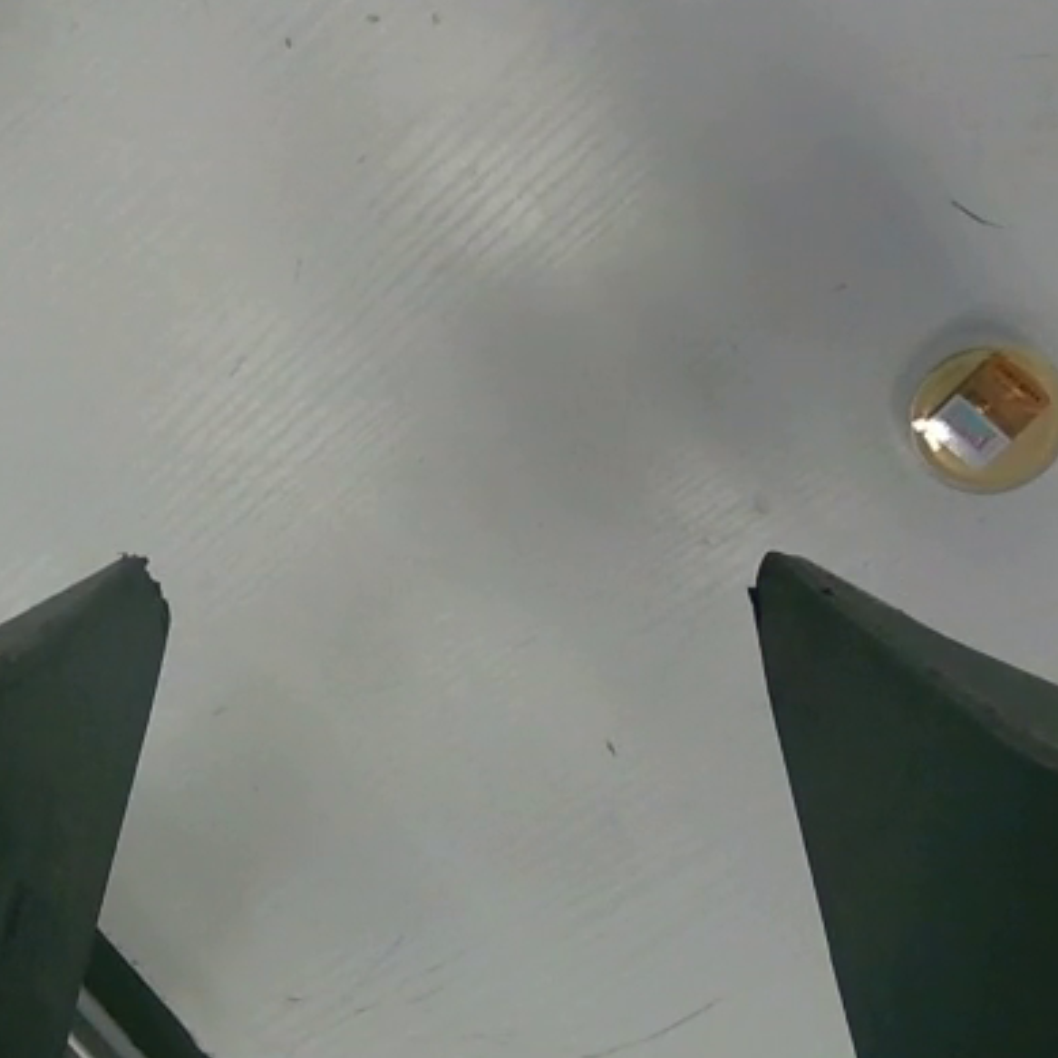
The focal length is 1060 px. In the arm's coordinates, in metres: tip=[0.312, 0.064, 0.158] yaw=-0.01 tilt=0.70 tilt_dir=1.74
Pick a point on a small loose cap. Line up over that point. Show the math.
Small loose cap: at (988, 417)
Going straight down, the gripper lands at: (545, 416)
Error right in the image ≈ 0.111 m
Error up in the image ≈ 0.004 m
Image right, in the arm's axes = (cos(yaw), sin(yaw)) = (cos(-0.01), sin(-0.01)) = (1.000, -0.010)
Image up, in the arm's axes = (-sin(yaw), cos(yaw)) = (0.010, 1.000)
Move = error right · image right + error up · image up = 0.111 · (1.000, -0.010) + 0.004 · (0.010, 1.000) = (0.111, 0.003) m
New position = tip + move = (0.312, 0.064) + (0.111, 0.003) = (0.423, 0.067) m
Length of the move = √(0.111² + 0.003²) = 0.111 m
Lined up before the move (within 0.02 m)? 0.111 ≥ 0.02, so no
